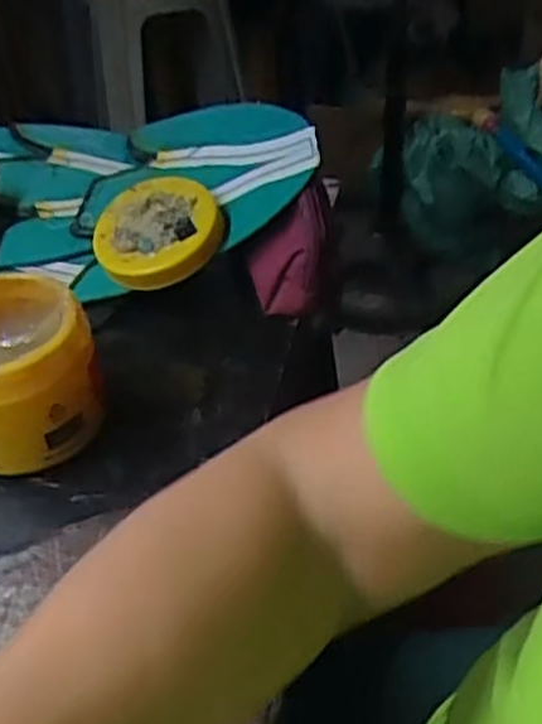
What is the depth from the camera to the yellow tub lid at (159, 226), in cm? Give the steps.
Edge pixels: (93, 233), (225, 233)
Physical size parallel to the image plane ≈ 9.7 cm
Apparent size = 225 - 93 = 132 px
Focal length ≈ 830 px
Depth = focal length × physical size / apparent size = 830 × 9.7 / 132 = 61.0 cm
